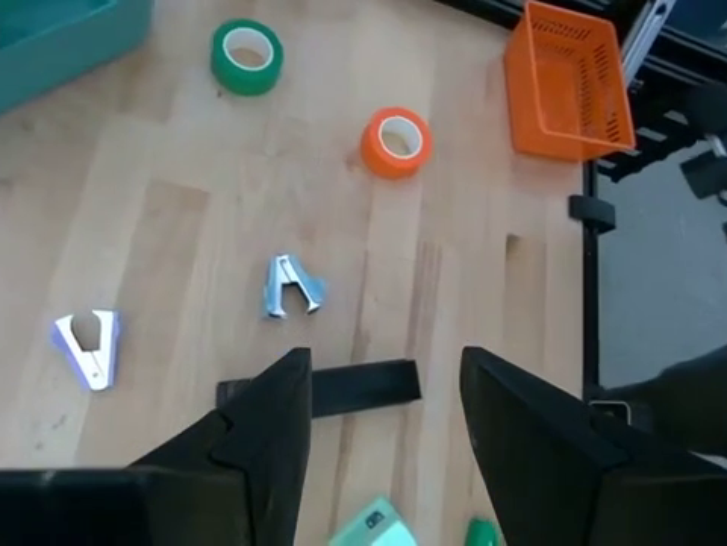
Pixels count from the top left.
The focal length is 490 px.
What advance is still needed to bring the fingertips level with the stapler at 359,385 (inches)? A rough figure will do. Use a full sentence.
The axial distance from the jaws to the stapler at 359,385 is 8 inches.
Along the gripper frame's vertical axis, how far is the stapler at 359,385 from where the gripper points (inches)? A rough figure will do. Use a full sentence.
For the arm to point straight at the stapler at 359,385, its up/down shift in the gripper frame is 5 inches down.
